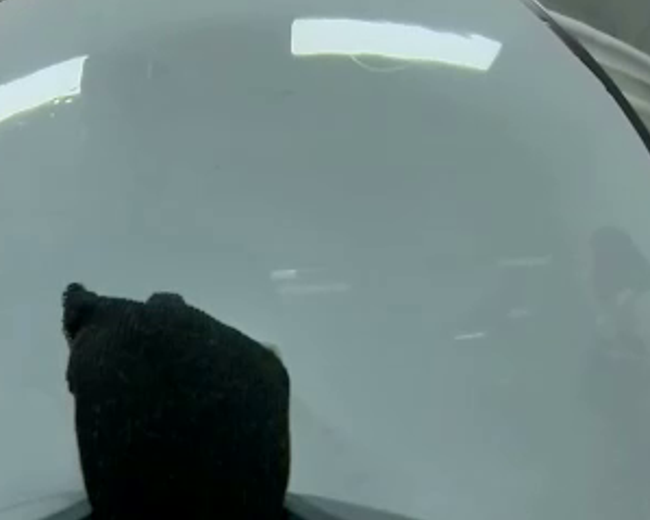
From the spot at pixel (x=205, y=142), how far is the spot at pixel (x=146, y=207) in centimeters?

5.1

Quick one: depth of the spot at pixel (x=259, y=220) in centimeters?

16.0

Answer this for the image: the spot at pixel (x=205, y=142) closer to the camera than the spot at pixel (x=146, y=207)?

no

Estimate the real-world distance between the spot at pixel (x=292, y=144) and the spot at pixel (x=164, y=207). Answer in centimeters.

7.7

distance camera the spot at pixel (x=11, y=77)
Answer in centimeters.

19.3

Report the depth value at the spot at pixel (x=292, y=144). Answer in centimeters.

18.3

